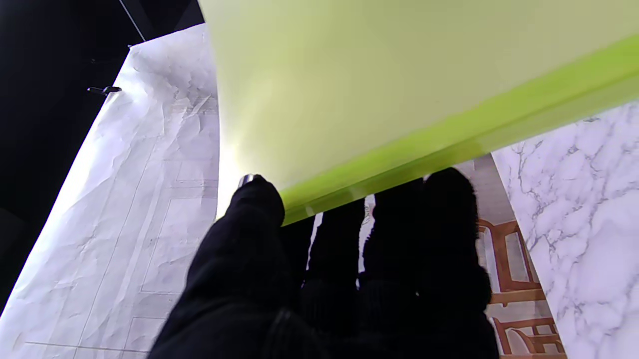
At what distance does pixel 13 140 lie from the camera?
1944 millimetres

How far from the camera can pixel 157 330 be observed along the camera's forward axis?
53.0 cm

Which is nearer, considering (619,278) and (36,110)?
(619,278)

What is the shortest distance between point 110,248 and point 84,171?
283mm

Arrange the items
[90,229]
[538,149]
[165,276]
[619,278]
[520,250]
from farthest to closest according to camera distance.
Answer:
[90,229], [165,276], [520,250], [538,149], [619,278]

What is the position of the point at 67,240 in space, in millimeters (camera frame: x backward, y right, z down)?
(-653, -598, 119)

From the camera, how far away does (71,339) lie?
1.776ft

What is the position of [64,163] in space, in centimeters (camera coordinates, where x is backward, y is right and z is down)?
(-222.5, -205.7, -22.8)

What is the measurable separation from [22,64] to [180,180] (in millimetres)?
2561

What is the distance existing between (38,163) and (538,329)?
300.2cm

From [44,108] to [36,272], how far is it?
2.346m

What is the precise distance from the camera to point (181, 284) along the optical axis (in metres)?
0.565

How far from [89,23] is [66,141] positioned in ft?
4.118

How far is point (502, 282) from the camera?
0.499 m

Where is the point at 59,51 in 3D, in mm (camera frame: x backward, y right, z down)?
(-2338, -2223, -1221)

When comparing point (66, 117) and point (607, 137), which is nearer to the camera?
point (607, 137)

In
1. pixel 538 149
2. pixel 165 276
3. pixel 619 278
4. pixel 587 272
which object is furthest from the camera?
pixel 165 276

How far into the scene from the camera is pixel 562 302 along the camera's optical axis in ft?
1.120

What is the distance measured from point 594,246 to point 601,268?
0.92 inches

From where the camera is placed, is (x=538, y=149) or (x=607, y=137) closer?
(x=607, y=137)

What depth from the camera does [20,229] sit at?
1.890 meters

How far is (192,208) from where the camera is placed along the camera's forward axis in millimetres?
642

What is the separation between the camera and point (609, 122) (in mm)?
271
